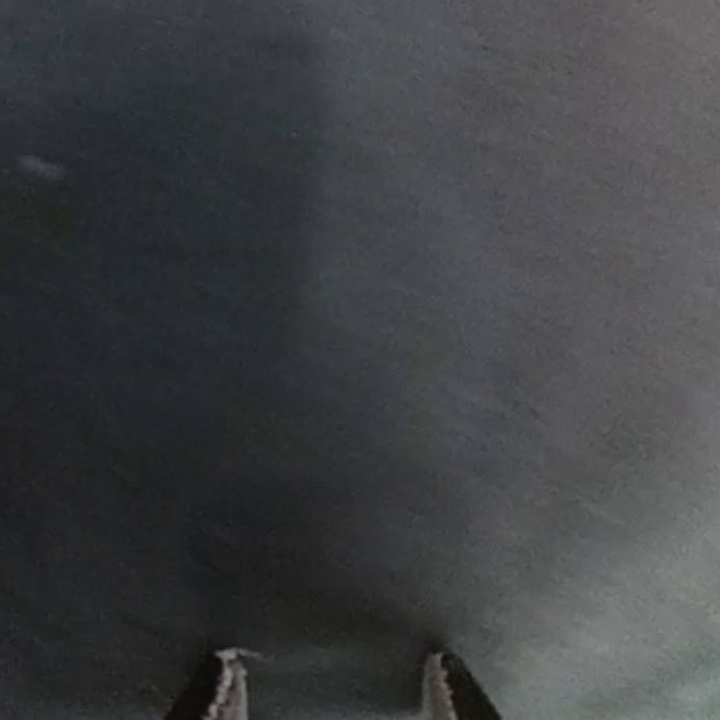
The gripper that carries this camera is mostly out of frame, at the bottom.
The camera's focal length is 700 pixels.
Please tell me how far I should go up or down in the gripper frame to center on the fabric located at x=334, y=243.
up: 6.3 cm
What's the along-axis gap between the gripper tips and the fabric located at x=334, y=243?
1.1 cm
